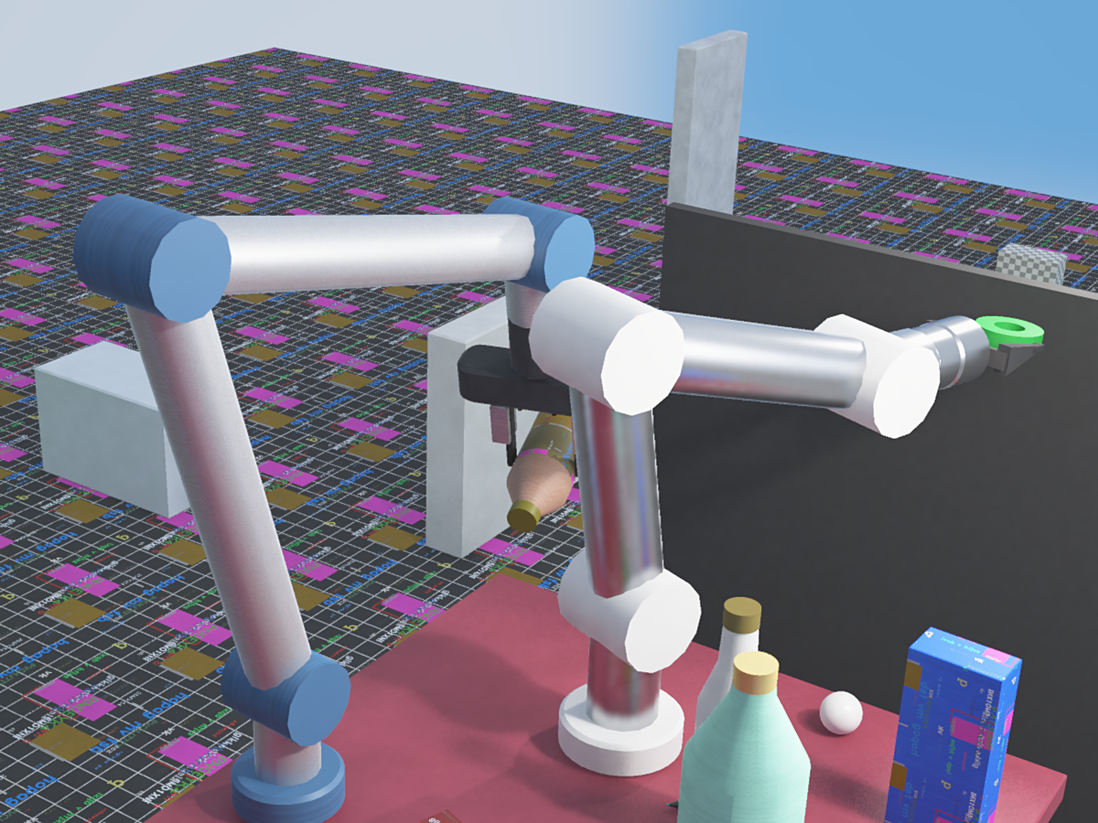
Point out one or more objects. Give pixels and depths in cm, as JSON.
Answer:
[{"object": "bottle", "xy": [541, 472], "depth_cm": 163.8}, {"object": "ball", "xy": [841, 712], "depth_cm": 160.0}]

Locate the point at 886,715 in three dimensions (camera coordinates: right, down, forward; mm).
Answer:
(327, 295, 1654)

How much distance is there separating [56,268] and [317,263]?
372.7 cm

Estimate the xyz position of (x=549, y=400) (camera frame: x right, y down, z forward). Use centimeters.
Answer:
(0.0, -1.0, 160.1)

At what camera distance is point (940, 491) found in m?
1.947

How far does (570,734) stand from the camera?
5.099ft

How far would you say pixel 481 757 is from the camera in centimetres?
156.6

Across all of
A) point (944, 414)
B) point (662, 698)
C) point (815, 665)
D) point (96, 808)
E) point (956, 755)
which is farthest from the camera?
point (96, 808)

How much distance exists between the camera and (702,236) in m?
2.010

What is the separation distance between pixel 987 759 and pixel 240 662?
62.8 centimetres

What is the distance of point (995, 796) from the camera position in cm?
146.2

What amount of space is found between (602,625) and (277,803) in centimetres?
31.6

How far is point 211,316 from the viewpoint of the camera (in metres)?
1.234

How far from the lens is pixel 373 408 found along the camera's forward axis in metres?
3.998

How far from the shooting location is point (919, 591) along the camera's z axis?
2005mm

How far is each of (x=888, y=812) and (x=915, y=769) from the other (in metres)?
0.056

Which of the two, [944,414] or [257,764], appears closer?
[257,764]

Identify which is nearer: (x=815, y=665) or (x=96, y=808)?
(x=815, y=665)
